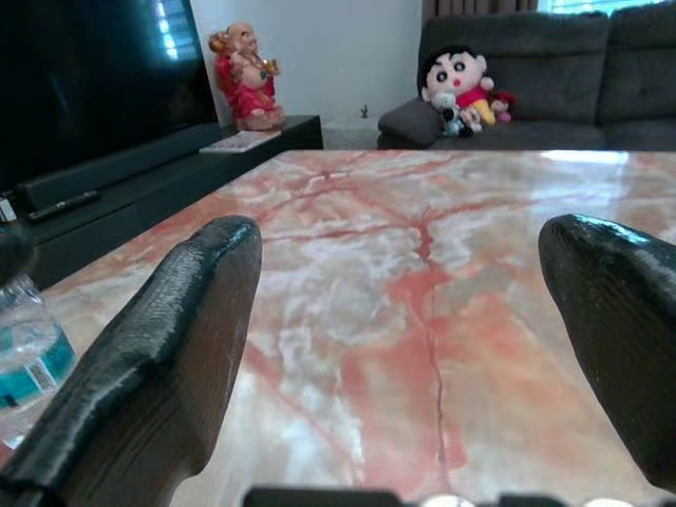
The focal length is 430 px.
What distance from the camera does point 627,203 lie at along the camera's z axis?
1.509 ft

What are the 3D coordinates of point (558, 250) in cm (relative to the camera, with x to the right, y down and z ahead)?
(4.9, 0.1, 9.3)

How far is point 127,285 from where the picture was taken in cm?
42.4

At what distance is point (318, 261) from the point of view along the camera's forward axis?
1.374 feet

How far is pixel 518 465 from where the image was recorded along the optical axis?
21.2cm

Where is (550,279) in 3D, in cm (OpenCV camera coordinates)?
(5.0, 0.7, 10.0)

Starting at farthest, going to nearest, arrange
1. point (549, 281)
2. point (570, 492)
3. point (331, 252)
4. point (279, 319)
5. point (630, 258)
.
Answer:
1. point (331, 252)
2. point (279, 319)
3. point (570, 492)
4. point (549, 281)
5. point (630, 258)

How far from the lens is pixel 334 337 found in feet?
1.03

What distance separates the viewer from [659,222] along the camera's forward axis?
415 mm

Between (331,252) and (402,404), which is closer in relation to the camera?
(402,404)

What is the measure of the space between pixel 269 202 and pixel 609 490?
0.48 m

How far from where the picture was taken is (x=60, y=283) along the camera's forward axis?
447 millimetres

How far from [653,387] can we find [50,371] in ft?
0.88

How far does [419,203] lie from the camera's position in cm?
52.3

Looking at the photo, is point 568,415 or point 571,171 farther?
point 571,171

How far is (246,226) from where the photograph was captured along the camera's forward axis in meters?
0.09

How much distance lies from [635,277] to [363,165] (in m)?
0.64

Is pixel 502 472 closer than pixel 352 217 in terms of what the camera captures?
Yes

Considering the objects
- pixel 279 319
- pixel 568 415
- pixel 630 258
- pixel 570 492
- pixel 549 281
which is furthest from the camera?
pixel 279 319

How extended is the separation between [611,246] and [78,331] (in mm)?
397

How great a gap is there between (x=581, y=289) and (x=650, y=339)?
19 mm

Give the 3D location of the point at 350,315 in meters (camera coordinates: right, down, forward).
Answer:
(0.012, 0.053, 0.336)

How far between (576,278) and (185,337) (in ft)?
0.24
